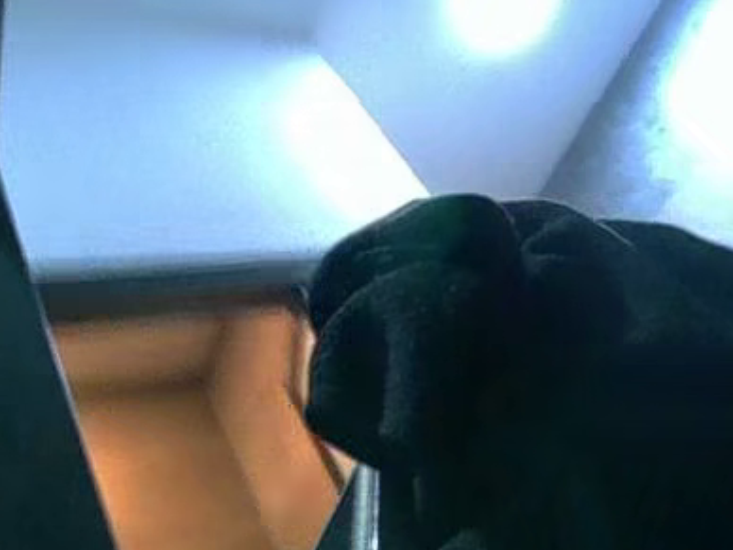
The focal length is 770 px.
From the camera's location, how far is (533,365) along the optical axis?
0.074 metres

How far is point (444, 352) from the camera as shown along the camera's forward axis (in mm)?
69

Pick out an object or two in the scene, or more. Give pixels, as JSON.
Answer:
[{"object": "black garment", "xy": [684, 505]}]

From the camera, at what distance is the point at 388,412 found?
0.073m

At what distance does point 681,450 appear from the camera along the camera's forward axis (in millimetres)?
75

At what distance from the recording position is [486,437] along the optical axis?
7.2cm

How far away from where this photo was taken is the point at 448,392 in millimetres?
70

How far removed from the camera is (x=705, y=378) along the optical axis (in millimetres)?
76

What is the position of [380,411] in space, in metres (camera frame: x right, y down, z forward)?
(0.001, 0.013, 0.075)

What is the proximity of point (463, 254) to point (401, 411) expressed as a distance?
18mm

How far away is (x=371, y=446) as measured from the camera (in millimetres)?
75

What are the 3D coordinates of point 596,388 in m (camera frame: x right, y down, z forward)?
(0.023, 0.011, 0.075)

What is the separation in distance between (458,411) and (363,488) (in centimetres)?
1.3
